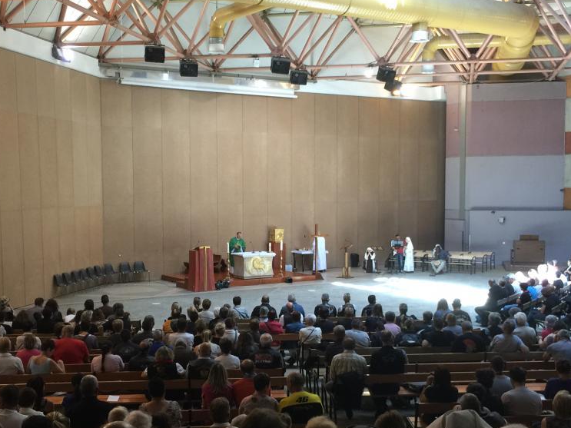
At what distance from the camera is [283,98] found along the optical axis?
26.8 m

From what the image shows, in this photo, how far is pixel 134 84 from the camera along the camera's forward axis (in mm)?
23352

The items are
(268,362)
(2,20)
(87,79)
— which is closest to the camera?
(268,362)

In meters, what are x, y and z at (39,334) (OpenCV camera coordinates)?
(-3.93, 1.93, 12.13)

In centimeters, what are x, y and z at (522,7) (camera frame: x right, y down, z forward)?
(572, -498, 1886)

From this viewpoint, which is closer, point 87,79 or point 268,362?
point 268,362

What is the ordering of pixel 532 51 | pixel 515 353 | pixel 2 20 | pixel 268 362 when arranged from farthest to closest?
pixel 532 51
pixel 2 20
pixel 515 353
pixel 268 362

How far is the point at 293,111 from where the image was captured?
1066 inches

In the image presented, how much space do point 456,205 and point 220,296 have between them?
12.4 meters

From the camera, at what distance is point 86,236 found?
21987mm

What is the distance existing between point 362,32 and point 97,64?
775 cm

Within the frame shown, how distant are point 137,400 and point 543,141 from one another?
24.0 m

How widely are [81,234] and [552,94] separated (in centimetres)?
1764

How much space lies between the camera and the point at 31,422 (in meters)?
4.47

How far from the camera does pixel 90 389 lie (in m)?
6.40

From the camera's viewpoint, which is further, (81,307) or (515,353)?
(81,307)

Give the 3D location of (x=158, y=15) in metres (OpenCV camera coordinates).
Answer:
(-3.54, -5.52, 21.77)

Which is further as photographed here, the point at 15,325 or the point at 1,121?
the point at 1,121

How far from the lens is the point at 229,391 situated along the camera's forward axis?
7.49 m

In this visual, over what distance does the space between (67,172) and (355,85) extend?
1187cm

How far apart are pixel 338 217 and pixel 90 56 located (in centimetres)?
1060

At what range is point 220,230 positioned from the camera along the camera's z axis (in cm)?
2551

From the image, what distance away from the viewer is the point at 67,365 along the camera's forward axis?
32.0ft
